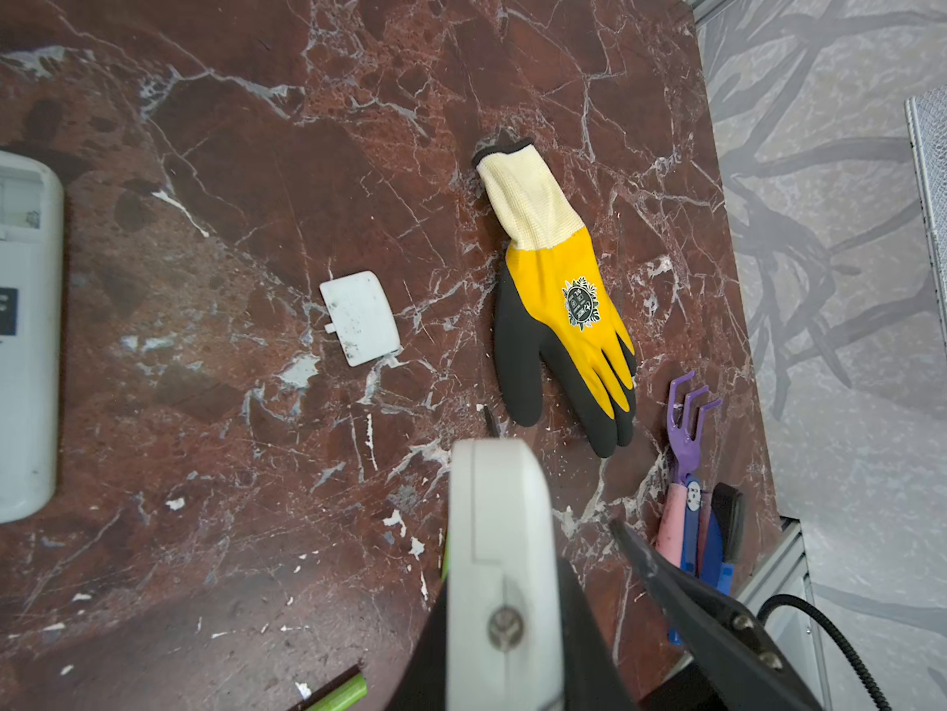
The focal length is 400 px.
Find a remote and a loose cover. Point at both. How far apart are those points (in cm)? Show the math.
Remote: pixel (498, 523), depth ≈ 6.3 cm
Loose cover: pixel (359, 317), depth ≈ 24.0 cm
Gap across the image ≈ 10.2 cm
Depth gap = 24.0 - 6.3 = 17.7 cm
Distance = √(gap across the image² + depth gap²) = √(10.2² + 17.7²) = 20.4 cm
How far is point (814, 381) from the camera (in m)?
0.56
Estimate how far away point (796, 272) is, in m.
0.55
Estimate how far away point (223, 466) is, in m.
0.20
